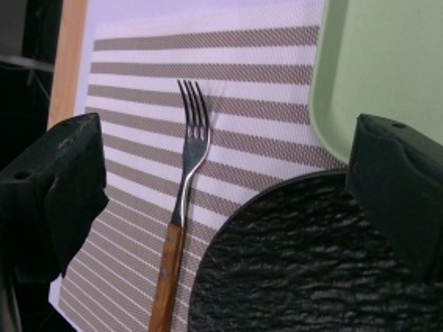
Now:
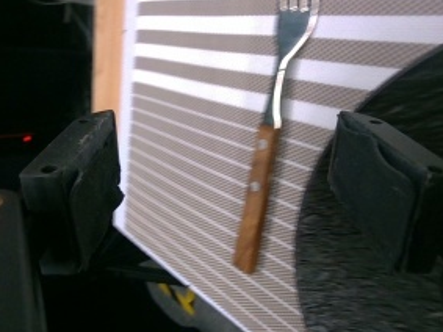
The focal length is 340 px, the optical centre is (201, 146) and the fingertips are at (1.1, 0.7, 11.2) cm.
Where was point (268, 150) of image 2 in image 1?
[175, 244]
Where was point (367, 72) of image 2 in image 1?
[241, 191]
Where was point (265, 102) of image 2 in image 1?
[175, 204]
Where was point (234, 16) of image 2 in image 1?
[154, 133]
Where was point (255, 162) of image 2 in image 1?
[165, 253]
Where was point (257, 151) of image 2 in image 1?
[166, 245]
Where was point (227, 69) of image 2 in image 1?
[149, 173]
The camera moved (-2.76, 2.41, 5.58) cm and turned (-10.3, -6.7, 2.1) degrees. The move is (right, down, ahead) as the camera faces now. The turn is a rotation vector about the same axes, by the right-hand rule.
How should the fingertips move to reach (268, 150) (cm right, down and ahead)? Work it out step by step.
In image 1: (175, 244)
Lens distortion: small
Without the rotation = (175, 244) rotated by (10.3, 6.7, -2.1) degrees = (218, 180)
Shift in x = 218 − 268 = -50 px
Pixels from centre = 218 − 201 = 17 px
Depth = (focal length × move right − pixels from centre × move ahead) / shift = (340 × (-2.76) − 17 × 5.58) / (-50) = (-938.4 − 94.86) / (-50) = -1033.26 / (-50) = 20.7 cm
Right of the camera = (x − centre x) × depth / focal length = (268 − 201) × 20.7 / 340 = 4.1 cm
Down from the camera = (y − centre y) × depth / focal length = (150 − 146) × 20.7 / 340 = 0.2 cm
Offset = (right, down, depth) − fingertips = (4.1, 0.2, 20.7) − (1.1, 0.7, 11.2) = (3.0, -0.5, 9.5) cm
Between the fingers? no
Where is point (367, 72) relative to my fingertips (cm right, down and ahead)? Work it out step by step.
In image 1: (241, 191)
Lens distortion: small
Without the rotation = (241, 191) rotated by (10.3, 6.7, -2.1) degrees = (282, 128)
Shift in x = 282 − 367 = -85 px
Pixels from centre = 282 − 201 = 81 px
Depth = (focal length × move right − pixels from centre × move ahead) / shift = (340 × (-2.76) − 81 × 5.58) / (-85) = (-938.4 − 451.98) / (-85) = -1390.38 / (-85) = 16.4 cm
Right of the camera = (x − centre x) × depth / focal length = (367 − 201) × 16.4 / 340 = 8.0 cm
Down from the camera = (y − centre y) × depth / focal length = (72 − 146) × 16.4 / 340 = -3.6 cm
Offset = (right, down, depth) − fingertips = (8.0, -3.6, 16.4) − (1.1, 0.7, 11.2) = (6.9, -4.3, 5.2) cm
Between the fingers? no
